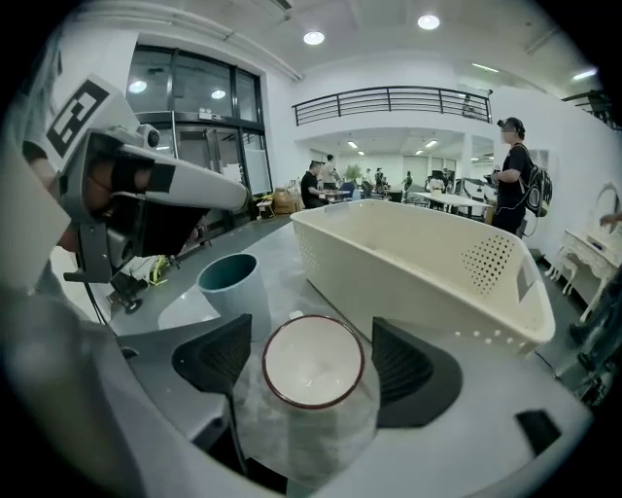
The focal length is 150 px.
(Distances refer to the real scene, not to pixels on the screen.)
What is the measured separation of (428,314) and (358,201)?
31.8cm

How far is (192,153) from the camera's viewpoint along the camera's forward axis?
2174 mm

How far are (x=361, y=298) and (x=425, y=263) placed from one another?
240 mm

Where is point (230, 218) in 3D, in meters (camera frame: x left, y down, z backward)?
(1.925, -0.694, -3.248)

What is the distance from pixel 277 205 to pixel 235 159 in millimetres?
1623

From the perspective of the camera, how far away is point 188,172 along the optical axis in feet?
0.248

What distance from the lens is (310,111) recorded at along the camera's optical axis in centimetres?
372.5

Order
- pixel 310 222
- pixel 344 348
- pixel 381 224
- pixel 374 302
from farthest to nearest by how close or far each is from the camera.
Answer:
pixel 381 224, pixel 310 222, pixel 374 302, pixel 344 348

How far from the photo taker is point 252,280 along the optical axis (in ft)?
0.502

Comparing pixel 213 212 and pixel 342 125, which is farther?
pixel 342 125

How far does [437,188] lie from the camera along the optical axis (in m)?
1.281

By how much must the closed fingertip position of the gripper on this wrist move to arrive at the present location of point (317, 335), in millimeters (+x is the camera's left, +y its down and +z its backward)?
(-12, 19, -4)

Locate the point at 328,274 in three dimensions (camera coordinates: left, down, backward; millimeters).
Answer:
(-26, 42, -221)

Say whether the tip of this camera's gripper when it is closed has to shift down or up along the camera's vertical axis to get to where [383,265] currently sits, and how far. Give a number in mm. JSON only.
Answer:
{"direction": "up", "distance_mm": 38}

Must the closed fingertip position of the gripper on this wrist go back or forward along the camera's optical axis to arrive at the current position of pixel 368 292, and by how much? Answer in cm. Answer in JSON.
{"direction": "forward", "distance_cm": 4.2}

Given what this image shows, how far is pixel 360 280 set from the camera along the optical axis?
0.156 metres

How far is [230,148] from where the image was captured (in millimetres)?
2887

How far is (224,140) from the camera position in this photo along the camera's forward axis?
2702mm

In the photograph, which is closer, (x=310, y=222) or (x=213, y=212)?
(x=310, y=222)

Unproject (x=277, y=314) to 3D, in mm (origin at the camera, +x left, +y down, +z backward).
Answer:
(58, 118, -240)

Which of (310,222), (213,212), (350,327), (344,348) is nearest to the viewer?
(344,348)

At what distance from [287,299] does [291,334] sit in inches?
6.52

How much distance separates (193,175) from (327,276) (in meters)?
0.203

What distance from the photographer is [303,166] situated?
15.834 feet

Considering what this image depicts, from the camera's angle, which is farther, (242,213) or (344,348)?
(242,213)

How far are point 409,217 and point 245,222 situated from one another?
3.936m

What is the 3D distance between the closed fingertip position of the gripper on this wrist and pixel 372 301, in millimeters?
85
